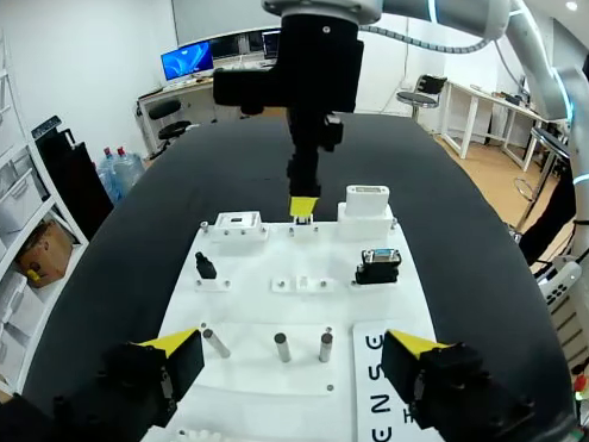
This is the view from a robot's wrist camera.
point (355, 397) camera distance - 14.8 cm
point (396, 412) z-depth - 13.3 cm
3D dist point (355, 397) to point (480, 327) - 14.3 cm
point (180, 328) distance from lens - 20.1 cm
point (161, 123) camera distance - 244.9 cm
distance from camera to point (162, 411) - 5.7 cm
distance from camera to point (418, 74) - 232.9 cm
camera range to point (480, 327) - 17.9 cm
